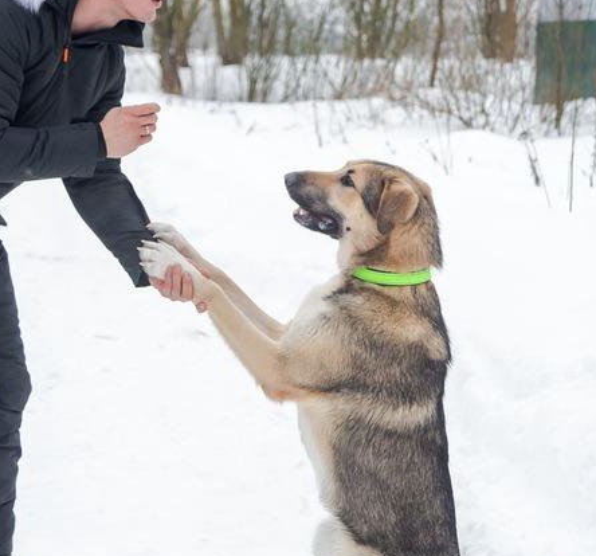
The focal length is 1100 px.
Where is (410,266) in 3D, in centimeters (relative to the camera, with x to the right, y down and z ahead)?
(36, -4, 358)

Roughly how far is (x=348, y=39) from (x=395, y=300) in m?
14.7

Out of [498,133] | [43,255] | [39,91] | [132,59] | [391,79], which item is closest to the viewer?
[39,91]

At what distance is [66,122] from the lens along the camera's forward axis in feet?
10.7

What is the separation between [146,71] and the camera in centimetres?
2293

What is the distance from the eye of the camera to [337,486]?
3.38 meters

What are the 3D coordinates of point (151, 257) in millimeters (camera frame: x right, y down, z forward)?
(-462, -66, 3446)

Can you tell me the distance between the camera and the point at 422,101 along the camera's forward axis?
13.0 m

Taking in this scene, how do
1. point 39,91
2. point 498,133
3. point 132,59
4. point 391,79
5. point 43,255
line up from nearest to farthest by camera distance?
point 39,91, point 43,255, point 498,133, point 391,79, point 132,59

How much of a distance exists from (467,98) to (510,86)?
0.52 metres

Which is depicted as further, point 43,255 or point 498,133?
point 498,133

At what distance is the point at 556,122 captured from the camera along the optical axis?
12969 millimetres

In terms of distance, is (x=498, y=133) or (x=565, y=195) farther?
(x=498, y=133)

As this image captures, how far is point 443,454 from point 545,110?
10481 mm

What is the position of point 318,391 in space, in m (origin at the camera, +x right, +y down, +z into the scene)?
(0.06, 0.35, 3.42)

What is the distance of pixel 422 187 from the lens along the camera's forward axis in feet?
12.2

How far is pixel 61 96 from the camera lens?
3179 mm

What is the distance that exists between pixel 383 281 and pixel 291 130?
10795mm

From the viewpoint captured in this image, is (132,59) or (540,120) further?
(132,59)

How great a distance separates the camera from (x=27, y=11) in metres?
2.94

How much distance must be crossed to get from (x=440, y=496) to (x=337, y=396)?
1.40 ft

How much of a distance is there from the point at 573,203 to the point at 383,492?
5322mm

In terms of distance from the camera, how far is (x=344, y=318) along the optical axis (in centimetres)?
346
